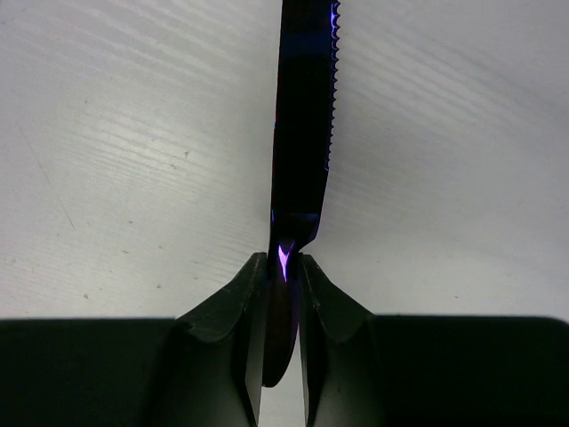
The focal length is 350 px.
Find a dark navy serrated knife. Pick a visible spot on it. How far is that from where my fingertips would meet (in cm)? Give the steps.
Where the fingertips would meet: pixel (281, 261), depth ≈ 14.9 cm
Dark navy serrated knife: pixel (308, 21), depth ≈ 11.1 cm
Ahead = object depth − fingertip depth = 11.1 − 14.9 = -3.8 cm
Right of the fingertips ≈ 0.9 cm
Down from the fingertips ≈ -8.2 cm
Straight-line distance = √(ahead² + right² + down²) = √((-3.8)² + 0.9² + (-8.2)²) = 9.1 cm
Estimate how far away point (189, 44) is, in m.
0.122
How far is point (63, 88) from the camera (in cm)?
12.8
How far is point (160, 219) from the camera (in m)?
0.157
